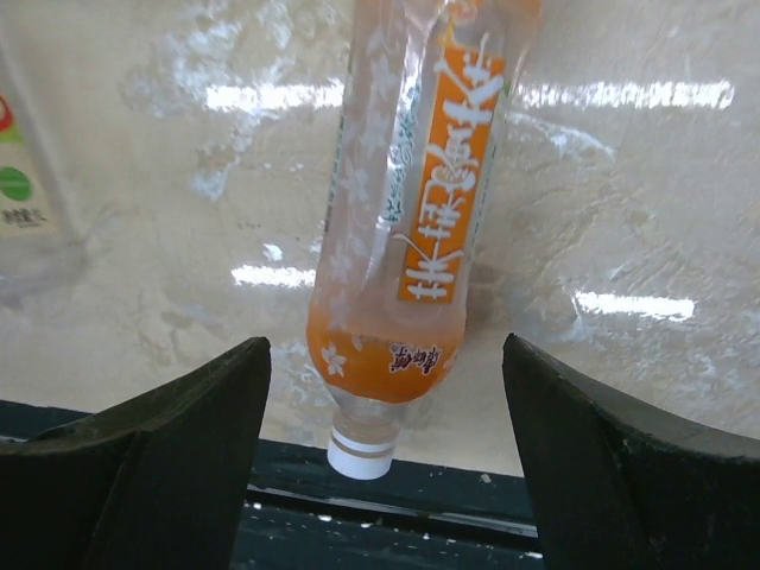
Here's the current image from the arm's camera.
Does the bottle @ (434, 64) sit left of your fingertips? -> no
To withdraw sideways from the orange label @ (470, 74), should the gripper move to the left or to the right? -> left
Can you tell me whether the white ribbed cap @ (365, 462) is within 20 cm of the gripper's fingertips in a straight line? -> yes
For the bottle to reach the white ribbed cap @ (365, 462), which vertical direction in the image does it need to move? -> down
To head to the white ribbed cap @ (365, 462), should the orange label move down or up in the image? -> down
